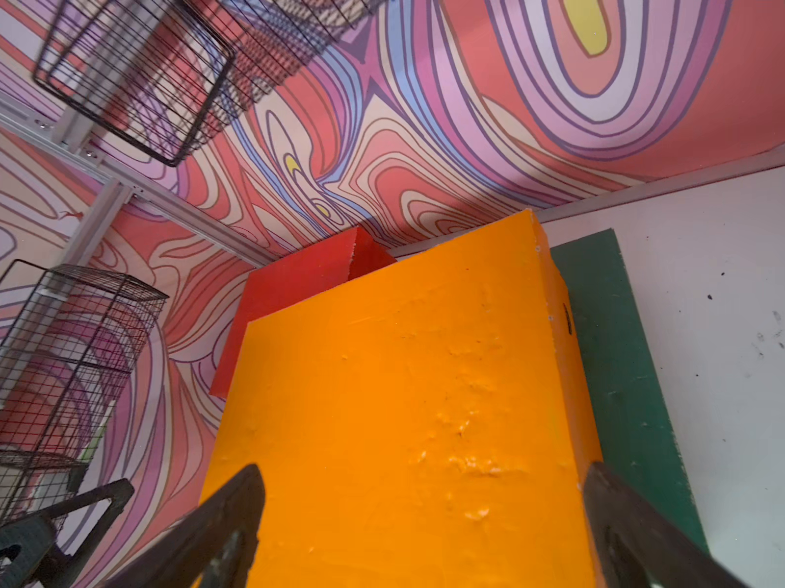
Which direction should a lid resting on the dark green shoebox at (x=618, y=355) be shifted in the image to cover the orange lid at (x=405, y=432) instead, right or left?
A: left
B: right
A: left

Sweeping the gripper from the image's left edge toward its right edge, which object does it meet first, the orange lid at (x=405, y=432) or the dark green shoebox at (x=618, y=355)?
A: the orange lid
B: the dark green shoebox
A: the orange lid

